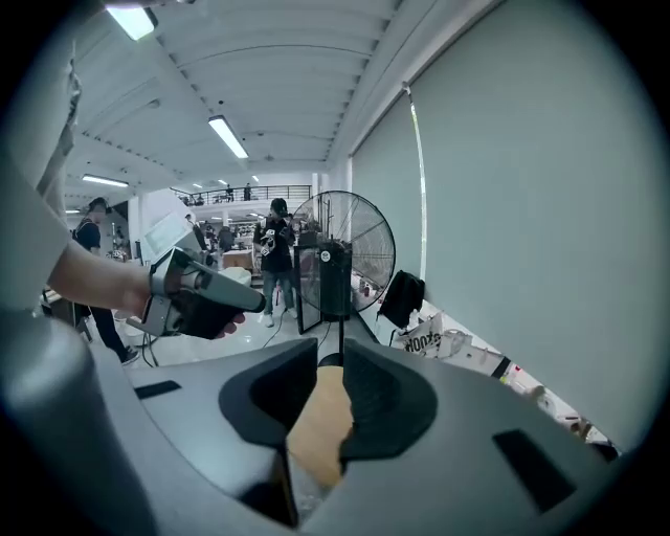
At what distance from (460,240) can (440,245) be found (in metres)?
0.189

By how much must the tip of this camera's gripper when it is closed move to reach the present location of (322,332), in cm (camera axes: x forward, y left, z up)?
(184.9, 15.4, -86.0)

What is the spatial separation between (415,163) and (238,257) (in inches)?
155.02

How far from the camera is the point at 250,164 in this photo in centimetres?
325.7

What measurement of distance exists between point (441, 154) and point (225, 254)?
4327 mm

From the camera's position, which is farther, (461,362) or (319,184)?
(319,184)

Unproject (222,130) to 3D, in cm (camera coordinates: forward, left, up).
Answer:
(143.2, 146.1, 170.6)

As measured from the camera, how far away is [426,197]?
112.8cm

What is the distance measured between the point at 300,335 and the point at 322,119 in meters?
3.175

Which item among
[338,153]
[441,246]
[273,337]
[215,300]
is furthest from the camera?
[338,153]

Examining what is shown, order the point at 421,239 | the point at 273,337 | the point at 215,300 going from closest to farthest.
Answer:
1. the point at 215,300
2. the point at 421,239
3. the point at 273,337

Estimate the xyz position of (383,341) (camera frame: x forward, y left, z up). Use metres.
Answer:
(1.476, -0.489, -0.810)

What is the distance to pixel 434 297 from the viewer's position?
1140 millimetres

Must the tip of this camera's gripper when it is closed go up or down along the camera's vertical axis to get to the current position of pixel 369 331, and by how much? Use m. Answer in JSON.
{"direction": "down", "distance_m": 0.804}

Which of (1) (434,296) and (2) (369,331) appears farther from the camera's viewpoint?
(2) (369,331)

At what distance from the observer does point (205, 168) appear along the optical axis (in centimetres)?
289.1

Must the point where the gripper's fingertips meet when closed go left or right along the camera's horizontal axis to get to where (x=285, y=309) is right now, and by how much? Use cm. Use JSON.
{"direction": "left", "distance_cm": 79.2}

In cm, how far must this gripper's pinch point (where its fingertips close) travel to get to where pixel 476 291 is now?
107.0

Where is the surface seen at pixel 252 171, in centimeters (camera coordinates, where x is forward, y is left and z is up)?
(331.4, 201.2, 221.6)

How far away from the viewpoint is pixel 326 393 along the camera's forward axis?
642mm

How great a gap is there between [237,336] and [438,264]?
7.742 feet

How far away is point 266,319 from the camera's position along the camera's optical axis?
2.038 metres

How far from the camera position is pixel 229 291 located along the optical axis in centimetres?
14.9

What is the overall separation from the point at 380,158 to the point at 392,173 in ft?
1.193

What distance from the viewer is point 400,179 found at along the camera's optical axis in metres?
1.416

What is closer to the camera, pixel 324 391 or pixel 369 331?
pixel 324 391

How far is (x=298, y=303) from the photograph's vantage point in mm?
1770
